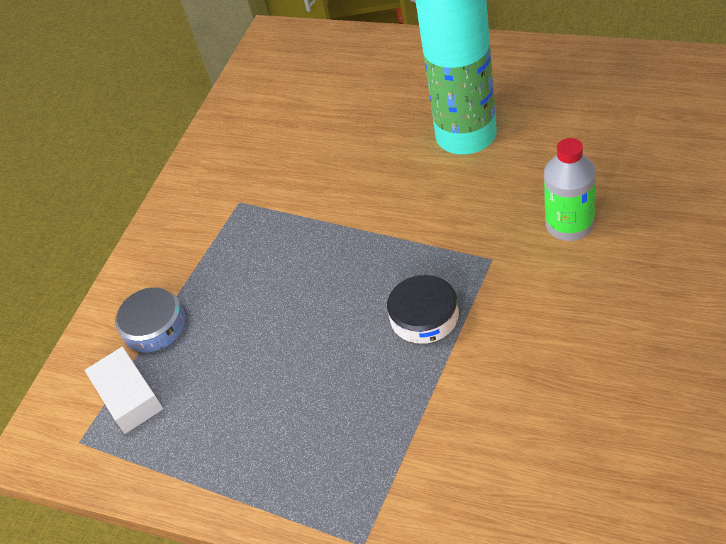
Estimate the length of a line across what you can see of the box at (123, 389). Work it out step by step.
Physical span ~ 5.3 cm
Edge pixels: (104, 402), (142, 377)
Span in pixels = sqrt((142 - 104)**2 + (402 - 377)**2) = 45 px
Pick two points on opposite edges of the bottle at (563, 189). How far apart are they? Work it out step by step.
Physical span ~ 6.0 cm
Edge pixels: (544, 189), (595, 189)
Span in pixels = 595 - 544 = 51 px
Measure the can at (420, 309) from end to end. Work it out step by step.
Physical span ~ 8.3 cm
Edge pixels: (388, 316), (456, 302)
Span in pixels = sqrt((456 - 388)**2 + (316 - 302)**2) = 69 px
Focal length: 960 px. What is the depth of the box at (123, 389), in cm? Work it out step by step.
Depth = focal length * physical span / span in pixels = 960 * 5.3 / 45 = 113.1 cm
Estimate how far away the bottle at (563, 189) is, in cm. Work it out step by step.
Depth = focal length * physical span / span in pixels = 960 * 6.0 / 51 = 112.9 cm
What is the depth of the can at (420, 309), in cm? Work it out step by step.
Depth = focal length * physical span / span in pixels = 960 * 8.3 / 69 = 115.5 cm
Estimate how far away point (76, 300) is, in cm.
252.9
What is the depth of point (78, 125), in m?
3.001
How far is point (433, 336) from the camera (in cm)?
113.9
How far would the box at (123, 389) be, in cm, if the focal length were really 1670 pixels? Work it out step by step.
Depth = focal length * physical span / span in pixels = 1670 * 5.3 / 45 = 196.7 cm
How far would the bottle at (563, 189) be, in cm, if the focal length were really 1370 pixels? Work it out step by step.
Depth = focal length * physical span / span in pixels = 1370 * 6.0 / 51 = 161.2 cm
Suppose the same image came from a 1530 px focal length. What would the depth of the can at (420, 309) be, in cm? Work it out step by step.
Depth = focal length * physical span / span in pixels = 1530 * 8.3 / 69 = 184.0 cm
